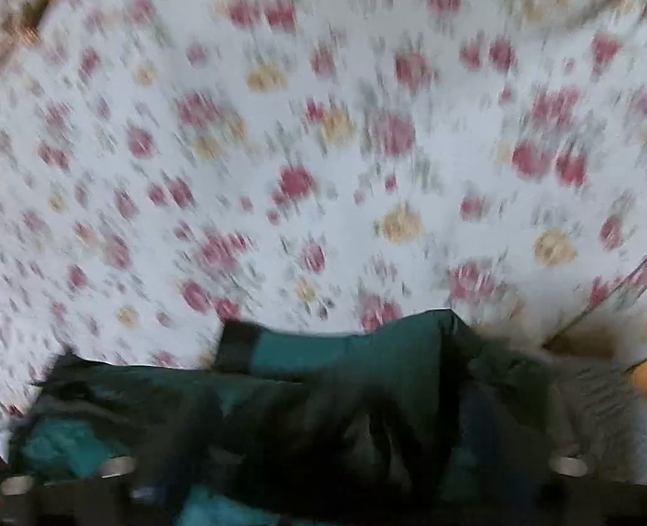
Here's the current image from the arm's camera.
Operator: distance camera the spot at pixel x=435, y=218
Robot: Around 23.5cm.
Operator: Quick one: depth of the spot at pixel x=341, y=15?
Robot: Around 22.9cm.
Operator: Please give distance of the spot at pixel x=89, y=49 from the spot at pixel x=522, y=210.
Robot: Around 38.8cm.
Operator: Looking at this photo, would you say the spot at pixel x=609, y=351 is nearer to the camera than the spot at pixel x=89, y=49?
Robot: Yes.
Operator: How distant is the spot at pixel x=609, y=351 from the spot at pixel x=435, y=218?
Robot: Around 15.0cm.
